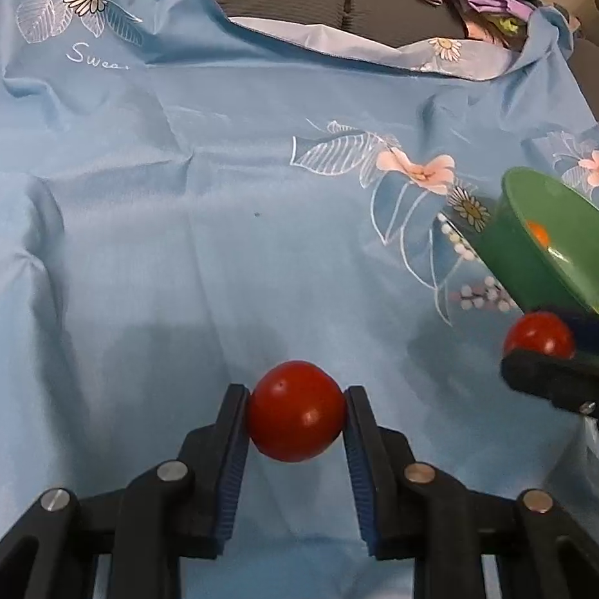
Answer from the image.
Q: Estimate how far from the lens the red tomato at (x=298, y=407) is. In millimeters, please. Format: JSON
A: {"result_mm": 104}
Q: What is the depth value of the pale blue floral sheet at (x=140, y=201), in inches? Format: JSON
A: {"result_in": 9.7}
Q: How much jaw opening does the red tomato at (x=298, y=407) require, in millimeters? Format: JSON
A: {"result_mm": 27}
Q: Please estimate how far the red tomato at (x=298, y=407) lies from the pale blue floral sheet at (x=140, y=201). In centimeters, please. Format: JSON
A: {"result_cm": 20.2}
